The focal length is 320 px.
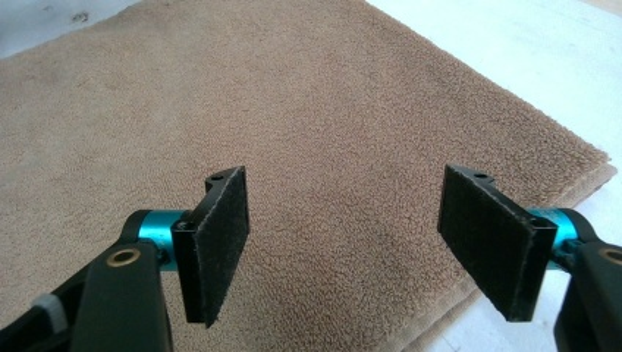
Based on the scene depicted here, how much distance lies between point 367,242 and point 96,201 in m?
0.158

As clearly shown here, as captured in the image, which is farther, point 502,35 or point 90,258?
point 502,35

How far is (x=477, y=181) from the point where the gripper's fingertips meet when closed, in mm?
45

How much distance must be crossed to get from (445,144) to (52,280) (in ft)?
0.730

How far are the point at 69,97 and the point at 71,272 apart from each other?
147 millimetres

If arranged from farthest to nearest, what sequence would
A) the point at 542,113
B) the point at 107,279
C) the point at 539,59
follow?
the point at 539,59 > the point at 542,113 > the point at 107,279

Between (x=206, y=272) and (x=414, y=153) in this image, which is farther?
(x=414, y=153)

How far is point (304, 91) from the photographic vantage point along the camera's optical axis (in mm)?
221

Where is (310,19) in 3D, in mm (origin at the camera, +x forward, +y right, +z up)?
(267, 0, 131)

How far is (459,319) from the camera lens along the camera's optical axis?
136mm

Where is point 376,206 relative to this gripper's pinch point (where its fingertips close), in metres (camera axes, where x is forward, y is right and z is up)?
(0.055, 0.026, -0.009)

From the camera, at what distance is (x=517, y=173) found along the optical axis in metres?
0.162

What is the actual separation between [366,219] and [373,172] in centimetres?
3.0

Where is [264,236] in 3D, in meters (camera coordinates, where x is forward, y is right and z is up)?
(0.164, -0.024, -0.032)

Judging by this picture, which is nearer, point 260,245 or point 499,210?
point 499,210

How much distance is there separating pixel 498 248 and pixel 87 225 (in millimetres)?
199

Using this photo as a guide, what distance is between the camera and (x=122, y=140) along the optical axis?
212 millimetres

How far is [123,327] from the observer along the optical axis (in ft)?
0.156

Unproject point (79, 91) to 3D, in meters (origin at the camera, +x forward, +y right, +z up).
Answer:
(0.244, -0.178, 0.065)

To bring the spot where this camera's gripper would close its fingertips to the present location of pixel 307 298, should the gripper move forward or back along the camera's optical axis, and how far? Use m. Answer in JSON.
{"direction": "forward", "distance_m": 0.032}

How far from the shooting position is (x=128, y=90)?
239mm

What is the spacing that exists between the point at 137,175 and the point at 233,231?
0.135 meters

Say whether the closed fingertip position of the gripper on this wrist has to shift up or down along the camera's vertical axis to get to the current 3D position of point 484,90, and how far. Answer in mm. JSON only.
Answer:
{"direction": "up", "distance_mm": 58}

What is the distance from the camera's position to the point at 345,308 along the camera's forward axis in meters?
0.140

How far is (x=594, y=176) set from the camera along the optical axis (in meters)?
0.159

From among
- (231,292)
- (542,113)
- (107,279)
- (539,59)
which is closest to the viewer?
(107,279)

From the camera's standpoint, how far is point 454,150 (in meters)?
0.180
